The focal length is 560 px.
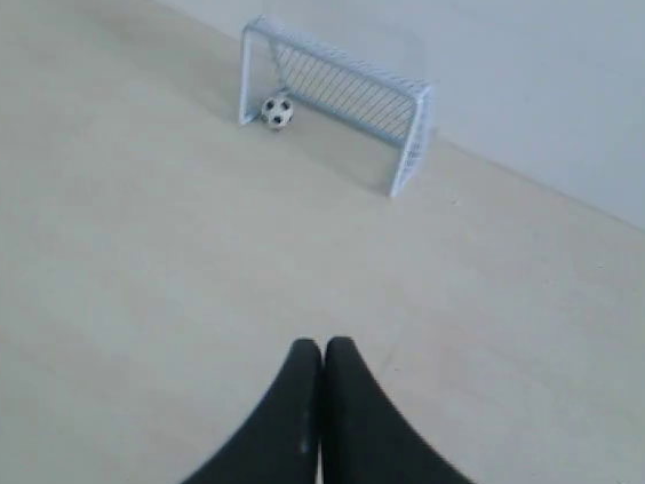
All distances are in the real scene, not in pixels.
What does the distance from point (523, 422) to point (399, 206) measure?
250 mm

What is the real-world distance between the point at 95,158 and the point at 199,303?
224 millimetres

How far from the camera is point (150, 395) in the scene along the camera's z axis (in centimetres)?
42.4

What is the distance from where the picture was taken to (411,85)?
526 millimetres

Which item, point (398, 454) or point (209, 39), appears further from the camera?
point (209, 39)

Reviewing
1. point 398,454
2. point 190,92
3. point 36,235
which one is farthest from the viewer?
point 190,92

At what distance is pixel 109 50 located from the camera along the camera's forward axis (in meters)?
0.75

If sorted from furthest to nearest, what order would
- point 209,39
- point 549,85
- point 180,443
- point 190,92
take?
point 209,39, point 190,92, point 549,85, point 180,443

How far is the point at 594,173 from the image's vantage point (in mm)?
606

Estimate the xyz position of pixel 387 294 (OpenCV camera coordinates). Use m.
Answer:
(0.059, 0.048, 0.516)

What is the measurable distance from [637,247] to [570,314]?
14.1cm

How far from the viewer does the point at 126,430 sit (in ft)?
1.33

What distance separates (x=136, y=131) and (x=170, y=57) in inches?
6.57

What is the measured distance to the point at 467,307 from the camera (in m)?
0.52

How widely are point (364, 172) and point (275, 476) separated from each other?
577mm

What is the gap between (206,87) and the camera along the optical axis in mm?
713

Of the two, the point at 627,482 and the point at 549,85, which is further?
the point at 549,85

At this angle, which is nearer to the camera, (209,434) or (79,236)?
(209,434)

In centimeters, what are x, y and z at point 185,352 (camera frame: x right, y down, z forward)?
(-10.8, 8.8, 45.2)

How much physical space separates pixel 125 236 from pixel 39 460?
0.685 ft

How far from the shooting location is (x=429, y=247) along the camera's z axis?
1.849 ft

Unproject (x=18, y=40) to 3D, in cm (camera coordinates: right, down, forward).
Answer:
(-39.5, -26.2, 73.9)

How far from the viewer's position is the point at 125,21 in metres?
0.80
